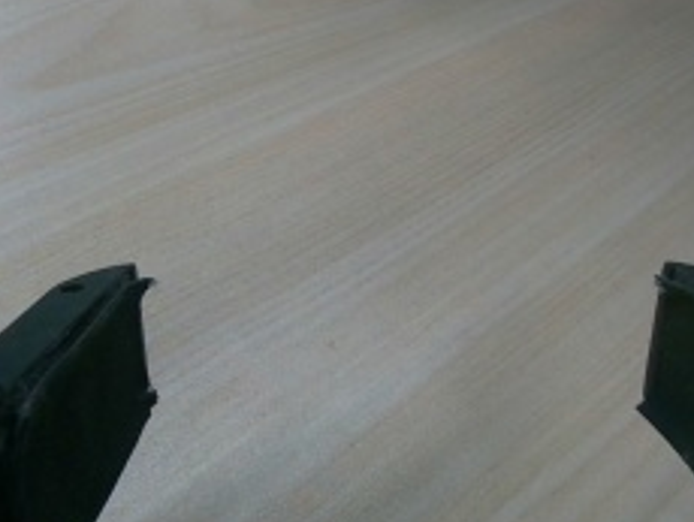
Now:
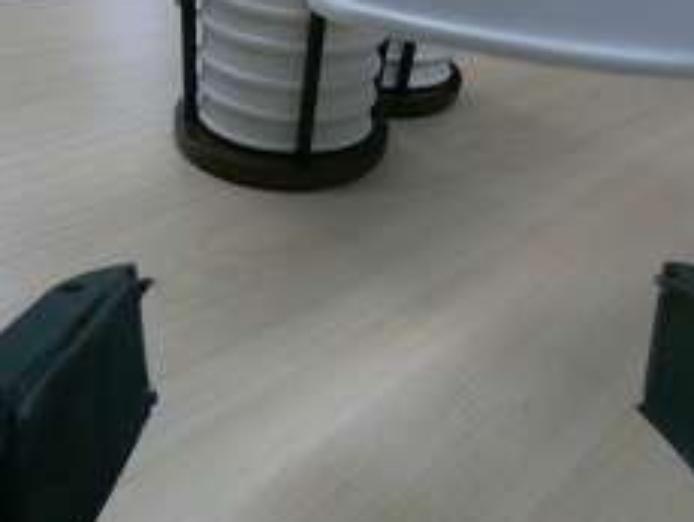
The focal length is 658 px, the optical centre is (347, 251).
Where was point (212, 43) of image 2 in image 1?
out of view
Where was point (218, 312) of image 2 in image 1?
[267, 40]
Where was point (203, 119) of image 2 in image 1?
out of view
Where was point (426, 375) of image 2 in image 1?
[490, 116]
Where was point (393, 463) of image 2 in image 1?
[453, 192]
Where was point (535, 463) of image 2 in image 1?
[603, 204]
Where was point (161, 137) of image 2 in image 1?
out of view
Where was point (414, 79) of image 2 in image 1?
out of view
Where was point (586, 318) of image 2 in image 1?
[666, 77]
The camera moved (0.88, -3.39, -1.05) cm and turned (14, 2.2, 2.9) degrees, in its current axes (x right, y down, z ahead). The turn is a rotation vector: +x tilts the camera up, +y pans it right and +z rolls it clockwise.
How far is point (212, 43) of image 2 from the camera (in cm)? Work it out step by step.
In image 1: out of view, so can't triangulate
Estimated depth ≈ 27.2 cm
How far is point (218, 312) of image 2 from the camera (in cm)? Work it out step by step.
In image 1: (267, 40)
Lens distortion: small
With the camera's turn undone = (267, 40) rotated by (-14, -2.2, -2.9) degrees = (239, 212)
Parallax in y = 212 − 312 = -100 px
Pixels from centre = 212 − 251 = -39 px
Depth = (focal length × move down − pixels from centre × move ahead) / parallax = (658 × (-3.39) − (-39) × (-1.05)) / (-100) = (-2230.62 − 40.95) / (-100) = -2271.57 / (-100) = 22.7 cm
